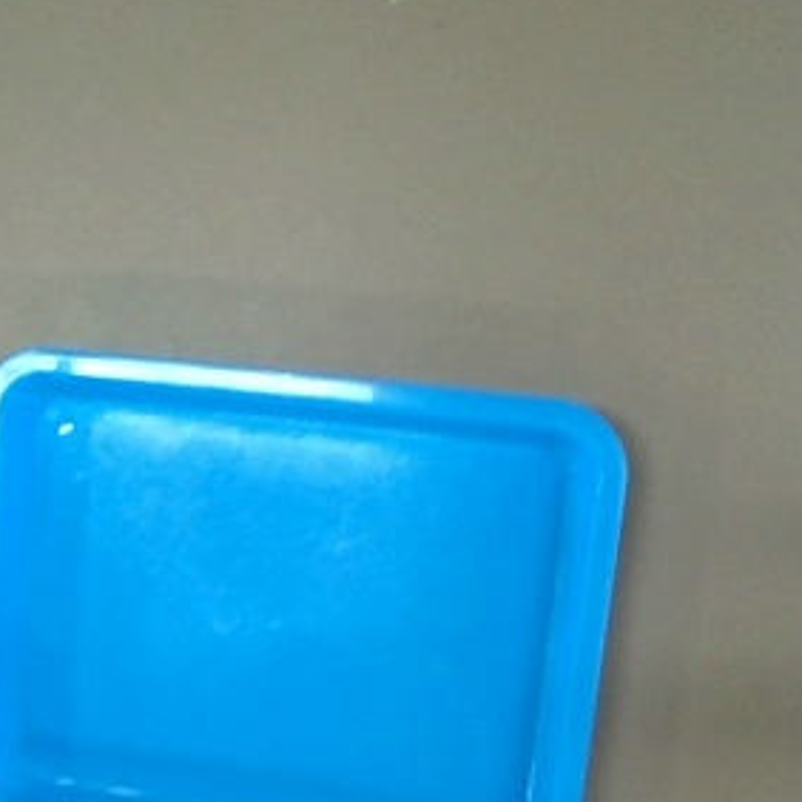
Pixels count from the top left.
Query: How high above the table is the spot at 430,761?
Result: 0 millimeters
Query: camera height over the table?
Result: 567 millimeters
